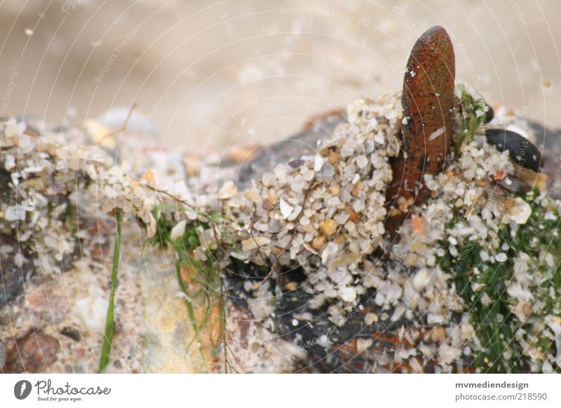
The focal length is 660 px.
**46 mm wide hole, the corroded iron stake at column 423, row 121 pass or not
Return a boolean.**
True

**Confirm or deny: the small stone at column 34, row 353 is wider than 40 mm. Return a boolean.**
False

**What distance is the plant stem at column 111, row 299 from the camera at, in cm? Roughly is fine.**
28 cm.

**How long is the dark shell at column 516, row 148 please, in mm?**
26 mm.

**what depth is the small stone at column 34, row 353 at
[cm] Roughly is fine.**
28 cm.

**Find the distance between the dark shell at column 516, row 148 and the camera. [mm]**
269 mm.

